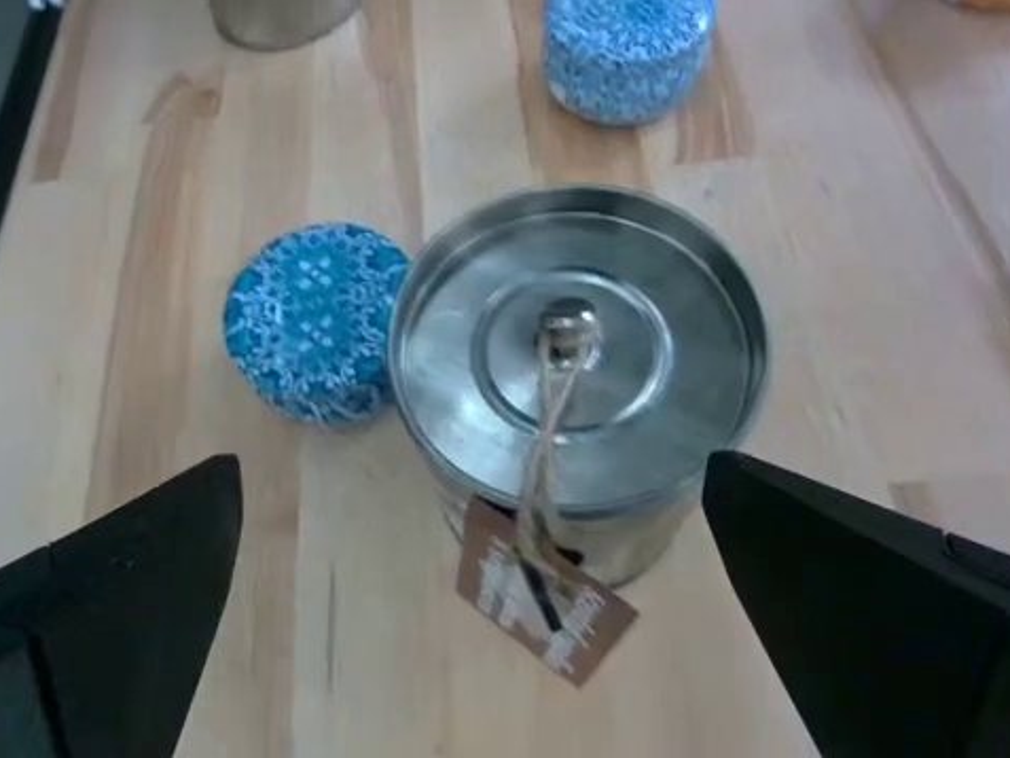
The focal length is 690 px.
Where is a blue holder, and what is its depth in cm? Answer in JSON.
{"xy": [625, 41], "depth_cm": 24.0}
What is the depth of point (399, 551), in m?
0.210
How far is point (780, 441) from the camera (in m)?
0.208
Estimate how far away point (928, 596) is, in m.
0.067
